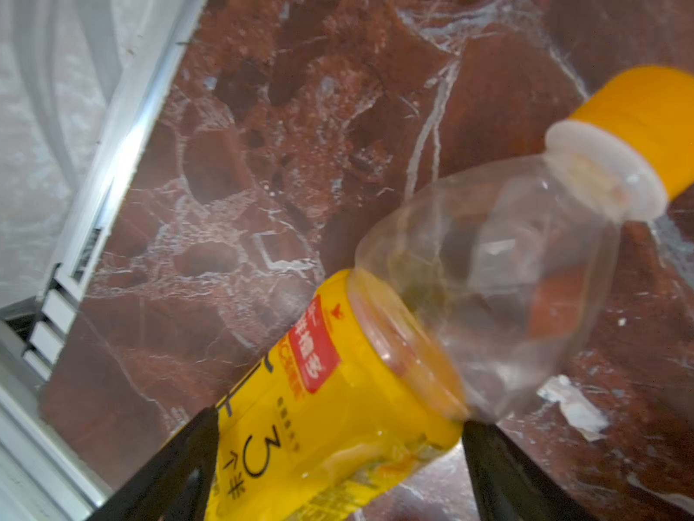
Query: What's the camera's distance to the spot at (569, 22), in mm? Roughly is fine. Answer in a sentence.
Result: The distance between the lens and the spot at (569, 22) is 101 mm.
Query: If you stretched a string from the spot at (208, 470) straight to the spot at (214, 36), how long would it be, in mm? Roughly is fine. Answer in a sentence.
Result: The 3D distance between the spot at (208, 470) and the spot at (214, 36) comes to 159 mm.
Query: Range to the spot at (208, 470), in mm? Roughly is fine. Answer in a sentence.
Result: From the look of it, the spot at (208, 470) is 86 mm from the camera.
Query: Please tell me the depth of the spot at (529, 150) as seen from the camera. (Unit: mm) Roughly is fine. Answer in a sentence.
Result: The camera sees the spot at (529, 150) at a depth of 110 mm.
